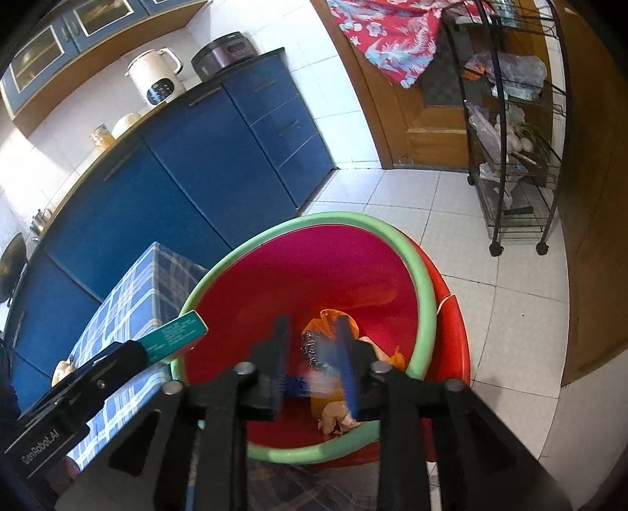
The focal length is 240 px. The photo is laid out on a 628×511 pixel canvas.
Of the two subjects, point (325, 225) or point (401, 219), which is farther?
point (401, 219)

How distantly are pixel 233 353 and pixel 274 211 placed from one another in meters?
0.862

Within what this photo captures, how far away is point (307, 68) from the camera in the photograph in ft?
2.905

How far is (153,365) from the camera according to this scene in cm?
11.8

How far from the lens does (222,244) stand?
35.04 inches

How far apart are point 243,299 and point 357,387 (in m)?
0.251

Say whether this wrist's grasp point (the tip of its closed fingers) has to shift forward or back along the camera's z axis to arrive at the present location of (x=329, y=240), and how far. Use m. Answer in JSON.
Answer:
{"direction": "forward", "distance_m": 0.146}

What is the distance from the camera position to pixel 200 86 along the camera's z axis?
25.20 inches

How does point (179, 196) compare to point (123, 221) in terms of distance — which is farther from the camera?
point (179, 196)

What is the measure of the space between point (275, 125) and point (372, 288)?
95.3 centimetres

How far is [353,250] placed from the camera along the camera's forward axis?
0.877 feet

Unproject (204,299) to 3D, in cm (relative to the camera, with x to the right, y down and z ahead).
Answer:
(-12.4, 4.5, 25.6)

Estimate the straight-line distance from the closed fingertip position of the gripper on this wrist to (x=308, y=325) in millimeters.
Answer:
283

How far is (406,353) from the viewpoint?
27.2 centimetres

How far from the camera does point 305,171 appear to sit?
1.173 metres

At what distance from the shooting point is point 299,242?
0.289m

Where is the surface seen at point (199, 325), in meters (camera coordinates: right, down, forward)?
(-0.083, 0.048, 0.158)

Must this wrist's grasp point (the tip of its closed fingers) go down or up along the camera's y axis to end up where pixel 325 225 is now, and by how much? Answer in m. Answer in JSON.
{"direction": "up", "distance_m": 0.076}

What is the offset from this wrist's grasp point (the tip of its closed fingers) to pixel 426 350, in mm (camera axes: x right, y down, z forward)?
(74, 23, 9)

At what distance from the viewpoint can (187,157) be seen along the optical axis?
0.697 m

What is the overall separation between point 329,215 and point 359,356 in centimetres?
19.2

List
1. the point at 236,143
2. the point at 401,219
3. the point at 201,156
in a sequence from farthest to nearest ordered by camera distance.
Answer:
1. the point at 401,219
2. the point at 236,143
3. the point at 201,156

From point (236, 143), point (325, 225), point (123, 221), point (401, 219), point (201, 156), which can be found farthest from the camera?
point (401, 219)

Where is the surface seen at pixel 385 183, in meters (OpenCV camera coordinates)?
(0.362, -0.377, 1.111)

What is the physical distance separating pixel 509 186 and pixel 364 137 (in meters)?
0.746

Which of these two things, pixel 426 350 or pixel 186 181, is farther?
pixel 186 181

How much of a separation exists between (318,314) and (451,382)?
1.125 feet
